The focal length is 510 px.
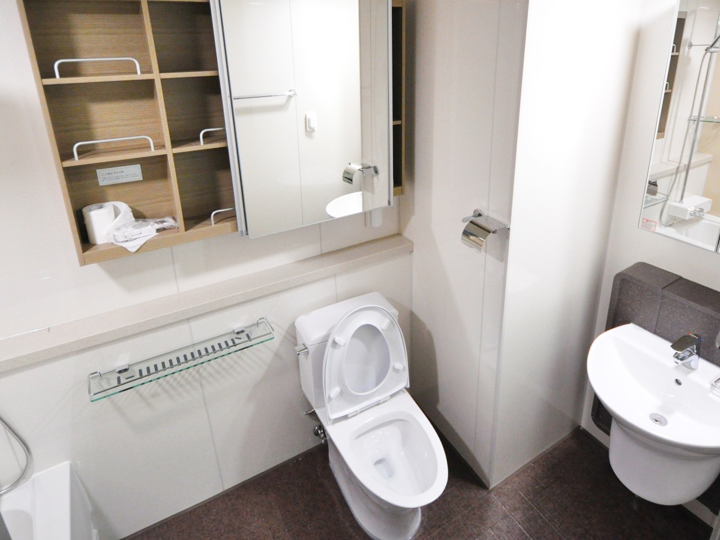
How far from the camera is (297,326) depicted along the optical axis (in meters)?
1.92

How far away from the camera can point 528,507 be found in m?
2.01

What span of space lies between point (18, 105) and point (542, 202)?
61.2 inches

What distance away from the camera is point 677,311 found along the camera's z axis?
1.66 m

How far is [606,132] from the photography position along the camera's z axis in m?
1.73

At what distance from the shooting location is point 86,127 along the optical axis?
1.45m

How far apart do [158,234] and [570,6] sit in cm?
138

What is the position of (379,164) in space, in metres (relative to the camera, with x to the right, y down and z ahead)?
(0.07, -0.39, 1.88)

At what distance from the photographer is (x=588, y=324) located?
208cm

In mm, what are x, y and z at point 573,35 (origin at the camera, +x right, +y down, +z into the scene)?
(630, -692, 1500)

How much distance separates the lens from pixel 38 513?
1.56 metres

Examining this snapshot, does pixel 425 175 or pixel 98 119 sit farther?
pixel 425 175

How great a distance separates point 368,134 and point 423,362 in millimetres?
1056

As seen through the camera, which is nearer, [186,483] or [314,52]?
[314,52]

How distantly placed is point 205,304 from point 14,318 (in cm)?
56

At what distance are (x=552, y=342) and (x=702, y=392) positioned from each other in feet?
1.80

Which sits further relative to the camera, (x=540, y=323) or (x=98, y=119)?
(x=540, y=323)

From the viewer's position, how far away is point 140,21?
55.8 inches

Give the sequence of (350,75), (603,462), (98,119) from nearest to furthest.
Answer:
(98,119)
(350,75)
(603,462)

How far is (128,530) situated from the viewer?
1937 mm

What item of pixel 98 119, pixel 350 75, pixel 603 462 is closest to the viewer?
pixel 98 119

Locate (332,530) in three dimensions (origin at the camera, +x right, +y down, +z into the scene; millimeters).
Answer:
(-107, 1000, 1955)

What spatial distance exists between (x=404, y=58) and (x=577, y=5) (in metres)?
0.57
